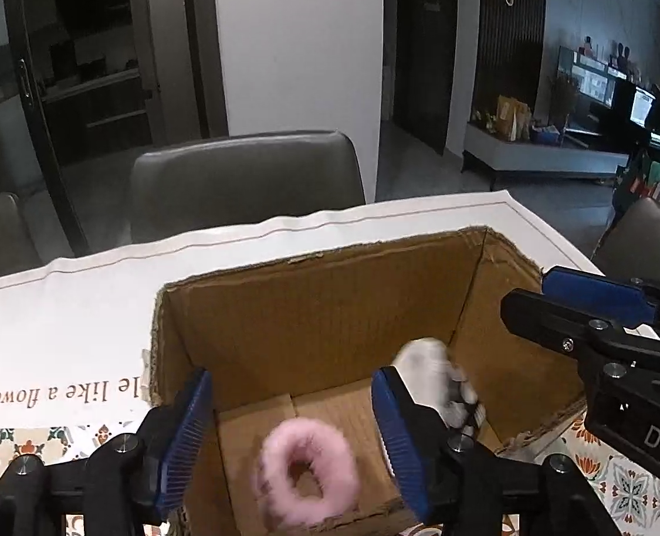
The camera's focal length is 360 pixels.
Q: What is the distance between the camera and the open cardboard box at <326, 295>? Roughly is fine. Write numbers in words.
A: twenty-three centimetres
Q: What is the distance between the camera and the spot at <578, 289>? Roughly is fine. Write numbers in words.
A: thirteen centimetres
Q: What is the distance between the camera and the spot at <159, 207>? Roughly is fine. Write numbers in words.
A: fifty-one centimetres
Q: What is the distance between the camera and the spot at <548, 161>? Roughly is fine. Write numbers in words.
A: two hundred twenty-one centimetres
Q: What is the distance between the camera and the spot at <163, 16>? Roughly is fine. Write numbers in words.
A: ninety-nine centimetres
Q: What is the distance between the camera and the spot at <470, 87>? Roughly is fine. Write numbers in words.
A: two hundred twenty centimetres
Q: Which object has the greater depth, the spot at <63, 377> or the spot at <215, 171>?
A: the spot at <215, 171>
